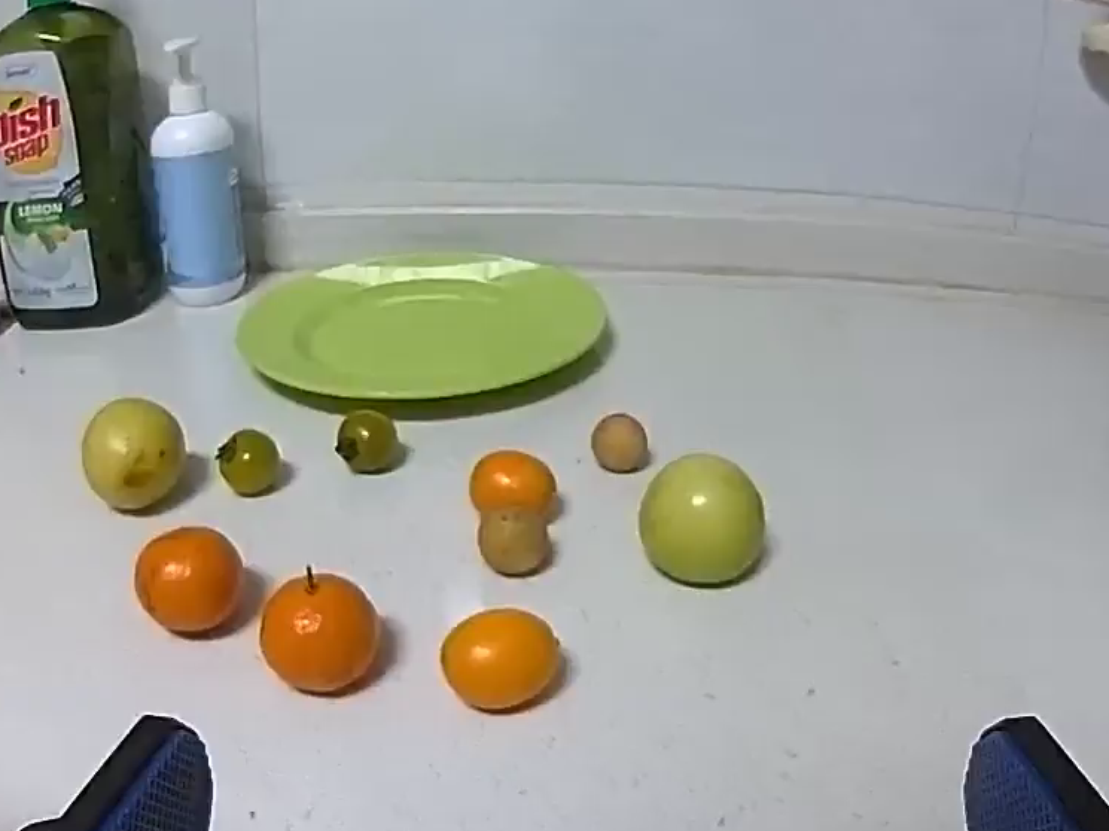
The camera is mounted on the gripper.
If crop_x is updated from the green apple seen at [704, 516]'s center x to the dish soap bottle seen at [58, 72]'s center x, does the crop move toward the left or right?
left
Suppose the image is rotated 180 degrees. Which of the green apple or the dish soap bottle seen at [58, 72] would end up nearer the bottom edge?
the dish soap bottle
Reading the picture as a north-up map, is the green apple further south than the dish soap bottle seen at [58, 72]?
yes
Reading this photo right to left, which comes first, the green apple or the dish soap bottle seen at [58, 72]?
the green apple
